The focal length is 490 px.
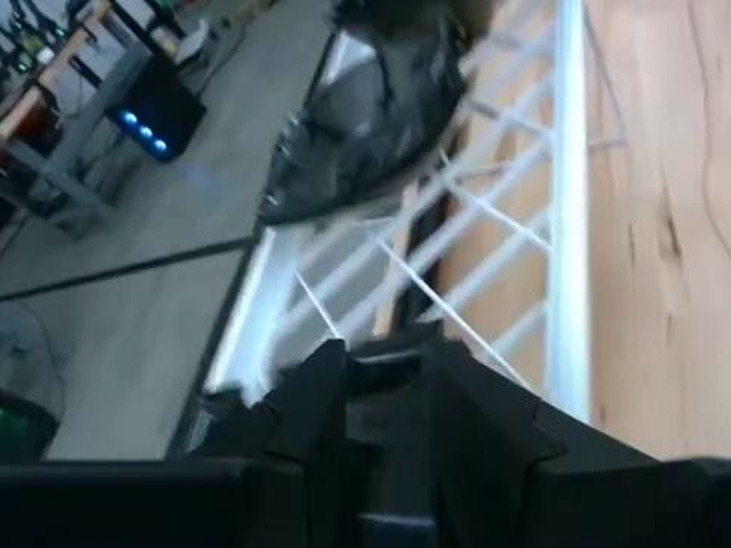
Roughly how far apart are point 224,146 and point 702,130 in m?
2.769

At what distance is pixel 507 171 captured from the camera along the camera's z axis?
0.603 feet

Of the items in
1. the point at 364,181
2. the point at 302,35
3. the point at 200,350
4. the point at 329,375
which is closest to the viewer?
the point at 329,375

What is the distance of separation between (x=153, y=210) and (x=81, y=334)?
0.809 metres

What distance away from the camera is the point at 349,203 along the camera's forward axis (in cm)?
18.8

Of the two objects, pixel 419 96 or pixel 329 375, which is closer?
pixel 329 375

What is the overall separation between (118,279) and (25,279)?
4.321ft

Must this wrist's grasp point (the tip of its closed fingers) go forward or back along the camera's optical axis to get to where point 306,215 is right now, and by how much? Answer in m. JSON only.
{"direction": "forward", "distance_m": 0.087}

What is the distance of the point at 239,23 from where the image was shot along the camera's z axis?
3800mm

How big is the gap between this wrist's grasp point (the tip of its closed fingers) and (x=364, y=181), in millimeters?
92

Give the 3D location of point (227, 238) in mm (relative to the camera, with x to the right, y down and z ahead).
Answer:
(-633, -163, 2227)

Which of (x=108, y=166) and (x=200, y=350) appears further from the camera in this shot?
(x=108, y=166)

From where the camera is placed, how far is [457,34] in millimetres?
210

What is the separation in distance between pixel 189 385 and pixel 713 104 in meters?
1.766

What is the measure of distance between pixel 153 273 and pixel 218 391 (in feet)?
8.025

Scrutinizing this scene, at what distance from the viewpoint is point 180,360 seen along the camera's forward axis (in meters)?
1.896

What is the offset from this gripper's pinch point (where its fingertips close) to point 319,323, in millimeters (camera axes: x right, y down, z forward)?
(-24, 0, 89)

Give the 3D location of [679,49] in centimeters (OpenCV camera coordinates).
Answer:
(22.3, -15.9, 36.0)

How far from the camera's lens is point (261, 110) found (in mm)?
2809

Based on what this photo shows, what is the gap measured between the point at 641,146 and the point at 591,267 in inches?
3.76

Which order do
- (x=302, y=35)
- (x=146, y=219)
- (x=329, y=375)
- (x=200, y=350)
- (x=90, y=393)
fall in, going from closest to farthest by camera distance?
(x=329, y=375)
(x=200, y=350)
(x=90, y=393)
(x=146, y=219)
(x=302, y=35)

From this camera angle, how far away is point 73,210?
3122 millimetres

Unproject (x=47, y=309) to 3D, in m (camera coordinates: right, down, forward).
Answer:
(-1.920, 0.216, 2.862)

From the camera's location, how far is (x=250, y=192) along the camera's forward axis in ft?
7.692

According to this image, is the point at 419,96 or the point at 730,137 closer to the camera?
the point at 419,96

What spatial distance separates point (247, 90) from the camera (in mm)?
3089

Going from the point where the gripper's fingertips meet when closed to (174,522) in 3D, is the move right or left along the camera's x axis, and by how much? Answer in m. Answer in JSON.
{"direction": "left", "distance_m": 0.019}
